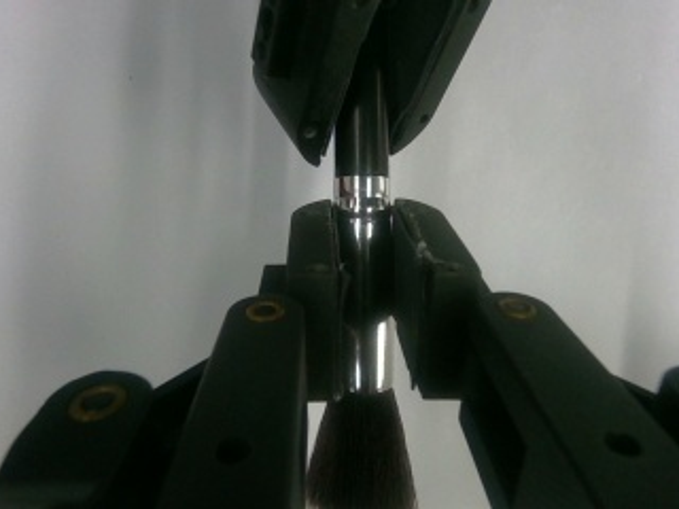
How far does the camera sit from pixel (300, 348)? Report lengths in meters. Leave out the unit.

0.063

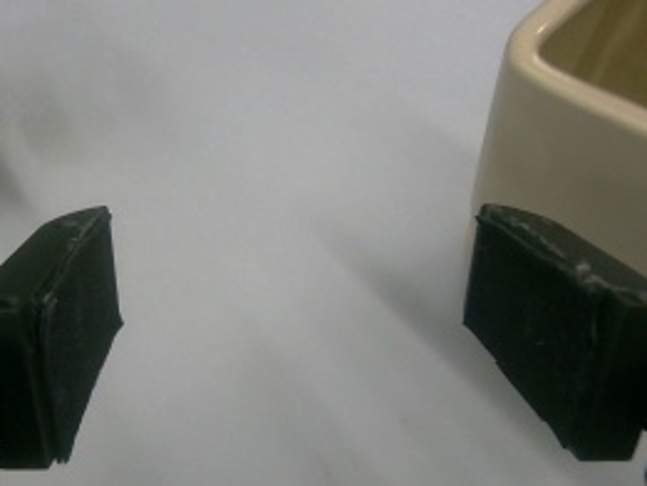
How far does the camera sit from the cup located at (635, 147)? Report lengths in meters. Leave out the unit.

0.123

